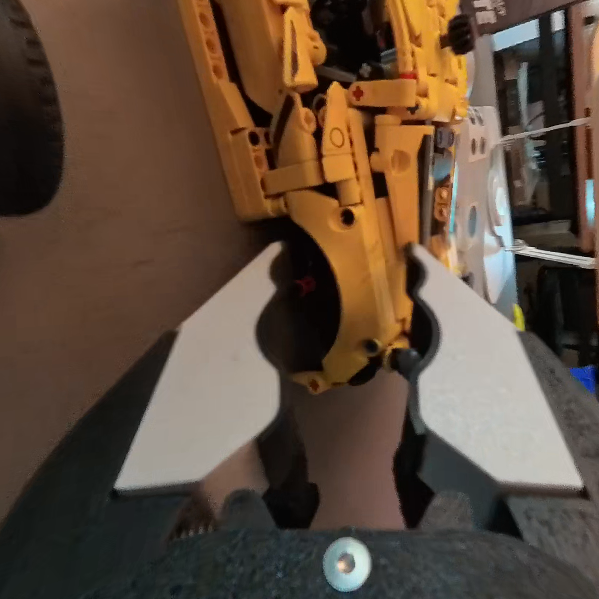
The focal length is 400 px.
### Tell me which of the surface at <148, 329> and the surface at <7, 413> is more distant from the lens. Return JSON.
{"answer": "surface at <148, 329>"}

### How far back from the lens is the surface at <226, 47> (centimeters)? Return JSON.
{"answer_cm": 14.6}

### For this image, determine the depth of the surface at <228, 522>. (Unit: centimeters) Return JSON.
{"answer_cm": 6.0}

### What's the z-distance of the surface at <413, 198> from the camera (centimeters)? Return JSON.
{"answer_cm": 14.2}

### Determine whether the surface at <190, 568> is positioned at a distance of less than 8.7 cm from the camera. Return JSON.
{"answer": true}

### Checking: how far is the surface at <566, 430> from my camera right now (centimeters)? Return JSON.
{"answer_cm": 6.5}

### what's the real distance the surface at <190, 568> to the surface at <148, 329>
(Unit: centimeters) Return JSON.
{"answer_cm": 8.6}

